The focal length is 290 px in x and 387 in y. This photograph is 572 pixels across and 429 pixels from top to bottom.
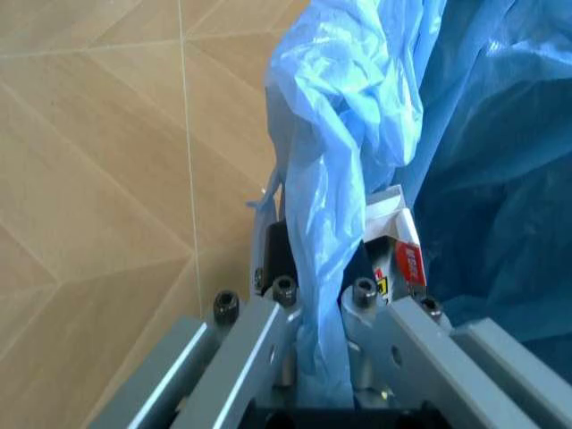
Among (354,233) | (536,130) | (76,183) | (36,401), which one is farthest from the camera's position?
(76,183)

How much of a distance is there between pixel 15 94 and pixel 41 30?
0.14 metres

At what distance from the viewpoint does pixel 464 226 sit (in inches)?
8.75

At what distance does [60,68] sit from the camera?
1.947 ft

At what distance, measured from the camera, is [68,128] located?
544 millimetres

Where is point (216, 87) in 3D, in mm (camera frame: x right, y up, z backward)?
(-144, 207, -612)

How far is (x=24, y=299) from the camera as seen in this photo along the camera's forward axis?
429 mm

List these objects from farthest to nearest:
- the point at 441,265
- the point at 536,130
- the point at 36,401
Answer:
the point at 36,401 > the point at 441,265 > the point at 536,130

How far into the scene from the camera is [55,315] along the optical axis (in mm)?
425

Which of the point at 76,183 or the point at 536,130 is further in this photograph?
the point at 76,183

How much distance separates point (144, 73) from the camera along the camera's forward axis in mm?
608

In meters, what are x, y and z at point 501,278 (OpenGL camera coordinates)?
(0.158, -0.033, -0.209)

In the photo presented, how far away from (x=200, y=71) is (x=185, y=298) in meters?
0.37

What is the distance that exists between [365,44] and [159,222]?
0.47 meters

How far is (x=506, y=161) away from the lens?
0.18 meters

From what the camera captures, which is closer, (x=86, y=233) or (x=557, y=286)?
(x=557, y=286)

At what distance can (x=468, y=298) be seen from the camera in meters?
0.23

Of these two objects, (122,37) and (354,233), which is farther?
(122,37)

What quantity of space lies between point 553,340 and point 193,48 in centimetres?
68.8

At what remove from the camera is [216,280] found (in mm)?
466

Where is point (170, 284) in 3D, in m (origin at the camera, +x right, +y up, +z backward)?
(-0.181, -0.080, -0.458)

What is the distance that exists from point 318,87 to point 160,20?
0.73 m

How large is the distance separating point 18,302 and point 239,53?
1.733ft
